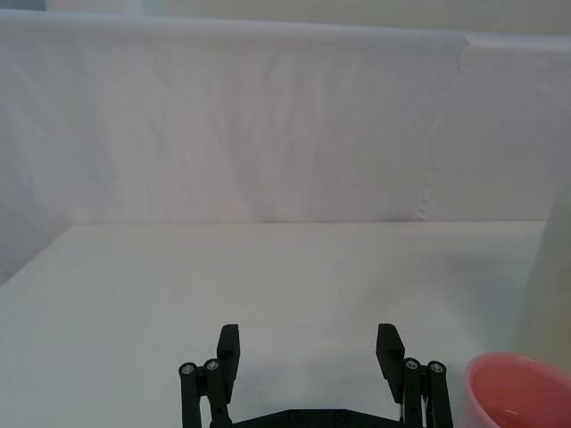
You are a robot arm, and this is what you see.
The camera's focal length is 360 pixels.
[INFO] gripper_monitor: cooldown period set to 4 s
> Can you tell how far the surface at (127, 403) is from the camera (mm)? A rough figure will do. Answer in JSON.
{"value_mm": 289}
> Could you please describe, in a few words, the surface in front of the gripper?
A plain, flat white surface
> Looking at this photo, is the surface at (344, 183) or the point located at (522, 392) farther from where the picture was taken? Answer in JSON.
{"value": "surface at (344, 183)"}
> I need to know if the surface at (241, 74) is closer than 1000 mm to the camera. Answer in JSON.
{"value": true}
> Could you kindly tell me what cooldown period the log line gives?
4 s
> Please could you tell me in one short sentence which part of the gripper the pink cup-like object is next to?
The pink cup-like object is next to the gripper's right finger.
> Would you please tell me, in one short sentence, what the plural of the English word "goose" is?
The plural of "goose" is "geese".
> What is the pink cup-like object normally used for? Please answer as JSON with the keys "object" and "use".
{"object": "pink cup-like object", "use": "holding drinks or other contents"}
